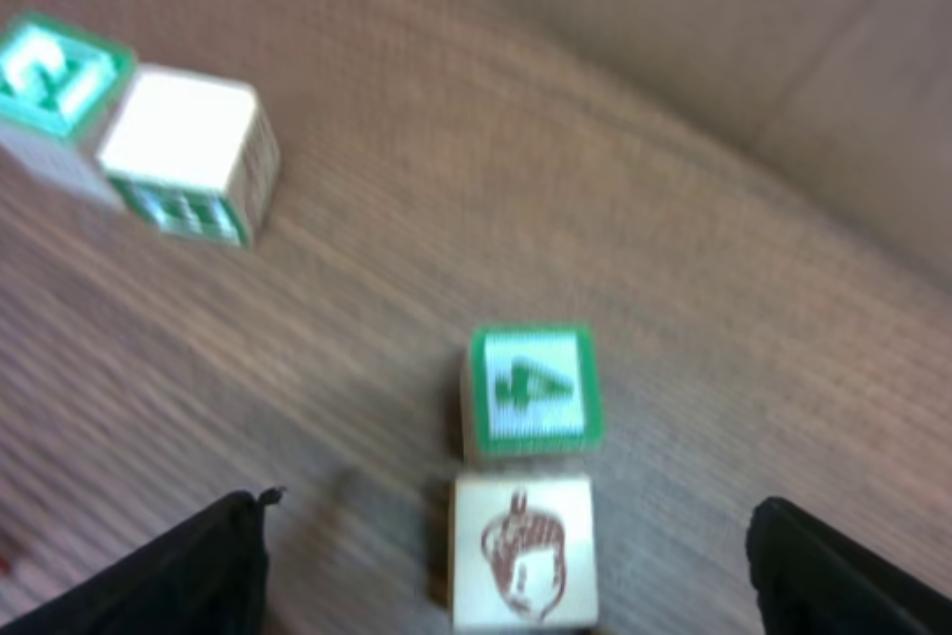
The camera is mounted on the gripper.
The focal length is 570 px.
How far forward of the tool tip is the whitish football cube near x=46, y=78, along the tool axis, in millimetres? 81 millimetres.
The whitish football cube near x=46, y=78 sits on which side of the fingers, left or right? Left.
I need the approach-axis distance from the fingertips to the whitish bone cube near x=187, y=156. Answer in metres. 0.072 metres.
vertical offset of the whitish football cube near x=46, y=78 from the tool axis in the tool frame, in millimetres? Up 66 millimetres.
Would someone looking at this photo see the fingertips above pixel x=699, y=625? Yes.
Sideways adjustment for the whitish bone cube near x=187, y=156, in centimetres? Left 8.3 centimetres.
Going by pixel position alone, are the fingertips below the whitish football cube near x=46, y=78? Yes.
